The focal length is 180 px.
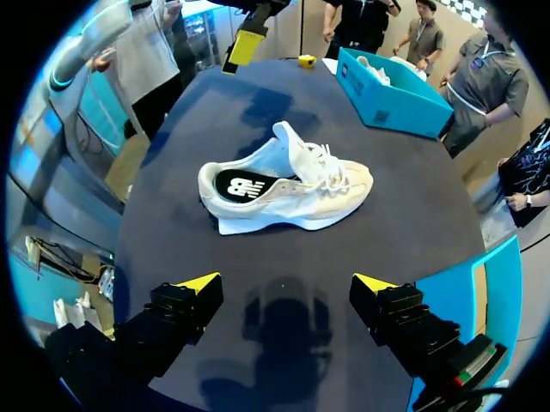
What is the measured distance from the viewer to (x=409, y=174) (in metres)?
0.361

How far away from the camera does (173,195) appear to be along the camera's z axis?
33.8cm

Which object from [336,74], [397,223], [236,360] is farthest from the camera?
[336,74]

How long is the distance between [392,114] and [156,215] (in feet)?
2.070

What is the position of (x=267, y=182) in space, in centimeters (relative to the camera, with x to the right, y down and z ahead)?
(-3.1, -4.5, 28.3)

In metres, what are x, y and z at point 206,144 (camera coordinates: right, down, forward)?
(-0.200, -0.166, 0.398)

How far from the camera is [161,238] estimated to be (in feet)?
0.975

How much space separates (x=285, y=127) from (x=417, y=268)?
1.095ft

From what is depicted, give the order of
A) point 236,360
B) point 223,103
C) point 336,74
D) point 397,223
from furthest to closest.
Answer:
point 336,74
point 223,103
point 397,223
point 236,360

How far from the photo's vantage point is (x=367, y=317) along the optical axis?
76 mm

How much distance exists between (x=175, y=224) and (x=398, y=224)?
43.9 cm

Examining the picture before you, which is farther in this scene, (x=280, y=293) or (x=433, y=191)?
(x=433, y=191)

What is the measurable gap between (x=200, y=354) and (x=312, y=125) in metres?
0.551

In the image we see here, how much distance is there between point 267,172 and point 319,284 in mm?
199

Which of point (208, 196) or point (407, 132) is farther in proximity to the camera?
point (407, 132)

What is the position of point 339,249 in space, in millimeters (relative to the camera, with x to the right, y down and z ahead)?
(89, 64, 291)

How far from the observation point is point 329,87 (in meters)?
0.526

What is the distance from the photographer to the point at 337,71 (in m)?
0.541

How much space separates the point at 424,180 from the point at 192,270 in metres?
0.549

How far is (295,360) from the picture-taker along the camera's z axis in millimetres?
213

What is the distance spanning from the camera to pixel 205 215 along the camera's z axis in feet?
1.042

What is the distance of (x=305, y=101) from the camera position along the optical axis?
474 millimetres
